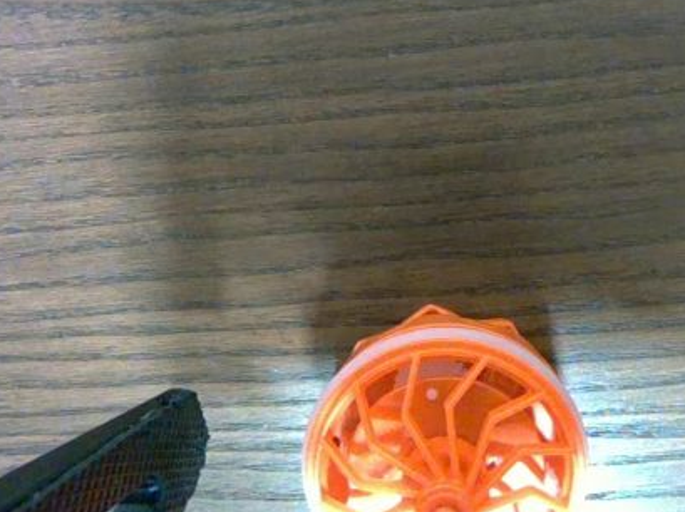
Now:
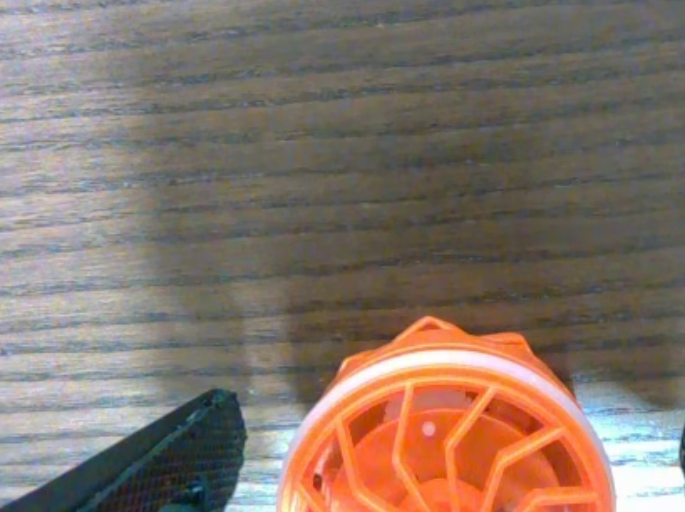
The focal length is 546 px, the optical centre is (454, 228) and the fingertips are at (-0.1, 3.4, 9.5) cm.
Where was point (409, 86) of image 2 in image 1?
[415, 107]
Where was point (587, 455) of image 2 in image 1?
[563, 415]
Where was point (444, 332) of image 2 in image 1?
[444, 316]
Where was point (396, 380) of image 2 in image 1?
[404, 352]
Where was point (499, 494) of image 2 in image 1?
[490, 446]
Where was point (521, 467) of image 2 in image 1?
[508, 425]
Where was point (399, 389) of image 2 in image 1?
[407, 359]
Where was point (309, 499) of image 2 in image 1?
[330, 452]
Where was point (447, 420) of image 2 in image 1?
[447, 386]
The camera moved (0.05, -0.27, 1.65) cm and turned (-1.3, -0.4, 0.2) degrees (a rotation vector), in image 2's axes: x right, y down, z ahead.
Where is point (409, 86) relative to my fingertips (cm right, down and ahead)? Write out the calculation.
Match in image 1: (415, 107)
Lens distortion: small
Without the rotation = (415, 107) rotated by (1.3, 0.4, -0.2) degrees = (418, 94)
Parallax in x = 418 − 409 = 9 px, too small to triangulate
Estimated depth ≈ 9.7 cm
Right of the camera = (x − centre x) × depth / focal length = (409 − 454) × 9.7 / 546 = -0.8 cm
Down from the camera = (y − centre y) × depth / focal length = (86 − 228) × 9.7 / 546 = -2.5 cm
Offset = (right, down, depth) − fingertips = (-0.8, -2.5, 9.7) − (-0.1, 3.4, 9.5) = (-0.7, -5.9, 0.2) cm
Would closing now pinch that exact spot? no
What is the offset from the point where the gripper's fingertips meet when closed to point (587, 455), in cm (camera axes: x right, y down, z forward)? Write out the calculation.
Match in image 1: (563, 415)
Lens distortion: small
Without the rotation = (563, 415) rotated by (1.3, 0.4, -0.2) degrees = (567, 401)
Parallax in y = 401 − 455 = -54 px
Pixels from centre = 401 − 228 = 173 px
Depth = (focal length × move down − pixels from centre × move ahead) / parallax = (546 × (-0.27) − 173 × 1.65) / (-54) = (-147.42 − 285.45) / (-54) = -432.87 / (-54) = 8.0 cm
Right of the camera = (x − centre x) × depth / focal length = (587 − 454) × 8.0 / 546 = 1.9 cm
Down from the camera = (y − centre y) × depth / focal length = (455 − 228) × 8.0 / 546 = 3.3 cm
Offset = (right, down, depth) − fingertips = (1.9, 3.3, 8.0) − (-0.1, 3.4, 9.5) = (2.0, -0.1, -1.5) cm
Would closing now pinch that exact spot? maybe
